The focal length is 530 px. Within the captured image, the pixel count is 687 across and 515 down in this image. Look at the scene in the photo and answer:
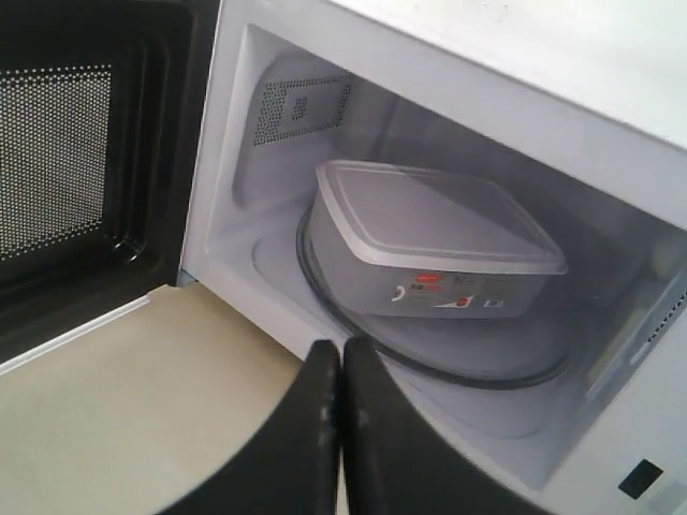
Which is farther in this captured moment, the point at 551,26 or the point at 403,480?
the point at 551,26

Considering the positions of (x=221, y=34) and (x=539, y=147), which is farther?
(x=221, y=34)

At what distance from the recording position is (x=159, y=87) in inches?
12.61

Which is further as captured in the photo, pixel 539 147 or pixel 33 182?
pixel 33 182

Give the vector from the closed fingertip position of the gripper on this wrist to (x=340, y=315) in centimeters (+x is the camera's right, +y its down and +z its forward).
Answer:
(0.0, 2.6, 26.0)

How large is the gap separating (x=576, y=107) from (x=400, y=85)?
0.088 meters

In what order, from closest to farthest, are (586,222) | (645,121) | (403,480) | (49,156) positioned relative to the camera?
(403,480), (645,121), (49,156), (586,222)

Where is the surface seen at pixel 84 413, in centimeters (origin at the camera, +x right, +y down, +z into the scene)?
(-15.5, 10.8, 32.1)

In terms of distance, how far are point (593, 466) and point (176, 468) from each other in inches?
9.01

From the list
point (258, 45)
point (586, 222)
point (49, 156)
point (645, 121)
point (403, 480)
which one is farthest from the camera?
point (586, 222)

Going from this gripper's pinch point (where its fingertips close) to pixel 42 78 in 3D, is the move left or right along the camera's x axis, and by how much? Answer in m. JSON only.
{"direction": "left", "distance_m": 0.148}

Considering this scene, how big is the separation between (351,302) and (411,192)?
114mm

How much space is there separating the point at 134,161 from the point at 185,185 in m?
0.044

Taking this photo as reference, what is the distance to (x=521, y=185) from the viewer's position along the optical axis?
1.696 ft

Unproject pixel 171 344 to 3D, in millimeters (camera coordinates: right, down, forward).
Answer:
(-123, 80, 384)

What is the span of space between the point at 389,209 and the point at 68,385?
0.808ft

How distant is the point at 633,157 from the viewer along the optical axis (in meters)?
0.226

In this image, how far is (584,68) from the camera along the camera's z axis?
0.356m

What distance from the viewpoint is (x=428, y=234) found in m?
0.386

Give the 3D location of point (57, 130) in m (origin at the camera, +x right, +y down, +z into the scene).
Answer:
(-0.153, -0.057, 0.289)

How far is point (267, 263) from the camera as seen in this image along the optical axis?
423mm

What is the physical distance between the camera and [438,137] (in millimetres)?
563

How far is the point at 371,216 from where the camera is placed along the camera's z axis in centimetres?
38.8

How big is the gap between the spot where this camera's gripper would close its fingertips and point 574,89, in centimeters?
20.3

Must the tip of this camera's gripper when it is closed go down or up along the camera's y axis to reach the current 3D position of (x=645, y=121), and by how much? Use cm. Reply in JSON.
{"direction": "up", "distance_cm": 8.2}

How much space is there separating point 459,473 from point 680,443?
9.44 inches

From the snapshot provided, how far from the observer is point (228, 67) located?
1.123 ft
